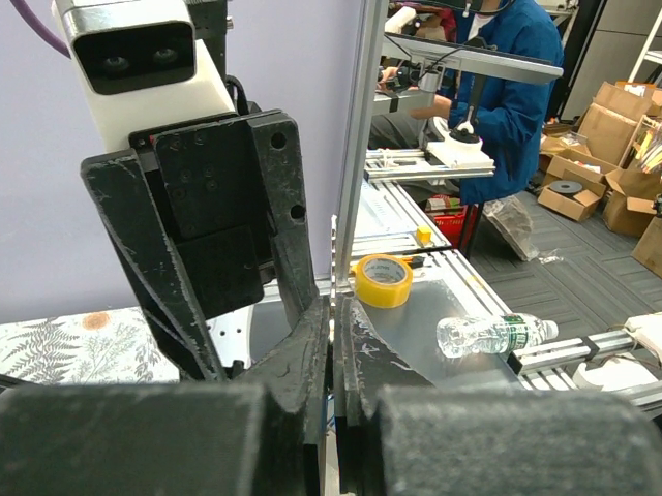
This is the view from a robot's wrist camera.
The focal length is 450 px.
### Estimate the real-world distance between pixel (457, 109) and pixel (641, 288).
Between pixel (457, 109) and pixel (641, 288), the distance is 168 cm.

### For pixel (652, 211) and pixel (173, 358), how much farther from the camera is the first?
From the camera, pixel (652, 211) is more distant than pixel (173, 358) by 235 cm.

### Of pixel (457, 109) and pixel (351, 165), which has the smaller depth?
In this photo, of pixel (457, 109) and pixel (351, 165), the one closer to the camera is pixel (351, 165).

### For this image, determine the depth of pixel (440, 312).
Looking through the camera, pixel (440, 312) is about 82 cm away.

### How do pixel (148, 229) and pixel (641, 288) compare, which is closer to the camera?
Pixel (148, 229) and pixel (641, 288) differ in depth, and the closer of them is pixel (148, 229).

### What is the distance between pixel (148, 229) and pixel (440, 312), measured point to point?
Measured in 3D, the distance from pixel (148, 229) to pixel (440, 312) is 71 cm.

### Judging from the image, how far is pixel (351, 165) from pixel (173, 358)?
The vector from pixel (351, 165) to pixel (173, 358) has a length of 56 cm.

